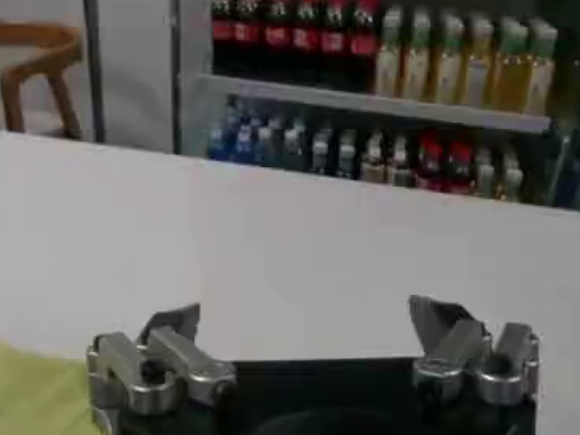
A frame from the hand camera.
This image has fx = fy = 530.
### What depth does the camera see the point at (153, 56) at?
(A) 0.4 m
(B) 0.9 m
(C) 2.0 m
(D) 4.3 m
C

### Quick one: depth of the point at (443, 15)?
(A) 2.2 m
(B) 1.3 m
B

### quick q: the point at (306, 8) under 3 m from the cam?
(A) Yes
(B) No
A

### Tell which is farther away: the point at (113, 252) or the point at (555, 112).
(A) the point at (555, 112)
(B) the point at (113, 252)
A

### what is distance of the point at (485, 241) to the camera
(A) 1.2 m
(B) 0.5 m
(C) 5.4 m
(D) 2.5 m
B

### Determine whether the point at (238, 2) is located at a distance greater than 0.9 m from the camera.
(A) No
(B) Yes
B

